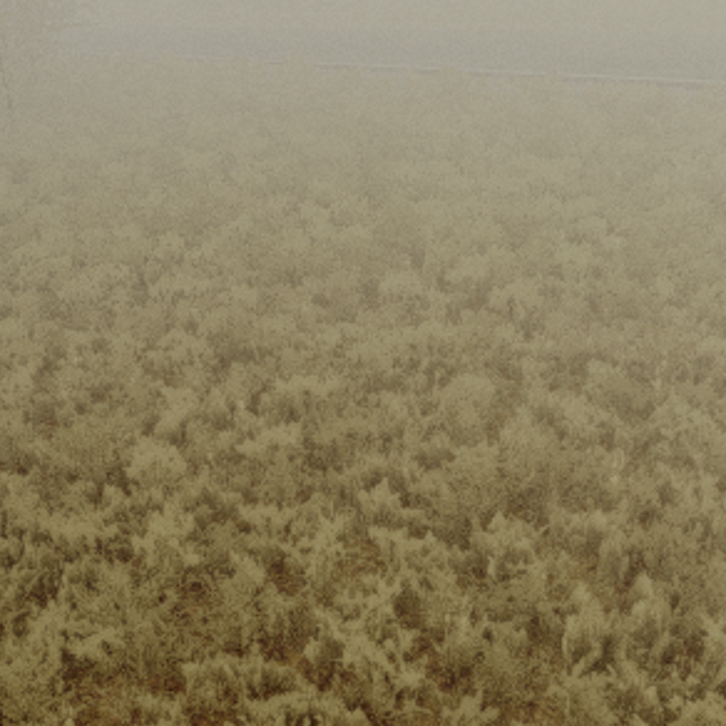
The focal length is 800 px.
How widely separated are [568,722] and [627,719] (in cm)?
39

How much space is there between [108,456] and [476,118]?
1346 centimetres

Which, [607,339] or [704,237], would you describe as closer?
[607,339]

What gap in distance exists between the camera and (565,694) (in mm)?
5253

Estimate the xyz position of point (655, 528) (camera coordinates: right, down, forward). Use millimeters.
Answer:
(2056, 1205, 6283)

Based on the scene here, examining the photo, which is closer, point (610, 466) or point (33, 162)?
point (610, 466)

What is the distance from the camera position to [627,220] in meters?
12.8

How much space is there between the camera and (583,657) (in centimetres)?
535

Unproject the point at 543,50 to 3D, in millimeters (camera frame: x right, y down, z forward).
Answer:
(5089, -9267, 25064)

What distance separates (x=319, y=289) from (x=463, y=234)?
9.69 feet

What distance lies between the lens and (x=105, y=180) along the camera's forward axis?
15.5m

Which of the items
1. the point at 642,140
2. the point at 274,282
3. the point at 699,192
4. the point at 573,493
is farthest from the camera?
the point at 642,140

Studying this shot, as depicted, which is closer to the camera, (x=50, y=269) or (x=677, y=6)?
(x=50, y=269)

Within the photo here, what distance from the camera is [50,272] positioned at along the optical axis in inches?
462

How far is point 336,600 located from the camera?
19.9ft

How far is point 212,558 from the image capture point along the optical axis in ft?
20.8

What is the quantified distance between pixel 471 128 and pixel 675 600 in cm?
1317

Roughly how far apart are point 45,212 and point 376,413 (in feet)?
28.2

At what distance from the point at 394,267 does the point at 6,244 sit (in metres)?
6.39

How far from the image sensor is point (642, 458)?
8.01 metres

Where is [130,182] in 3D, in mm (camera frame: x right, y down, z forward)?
(-4508, -3484, 14780)

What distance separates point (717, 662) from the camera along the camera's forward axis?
5490mm

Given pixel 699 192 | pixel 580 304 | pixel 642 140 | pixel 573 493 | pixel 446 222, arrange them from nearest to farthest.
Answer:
pixel 573 493, pixel 580 304, pixel 446 222, pixel 699 192, pixel 642 140
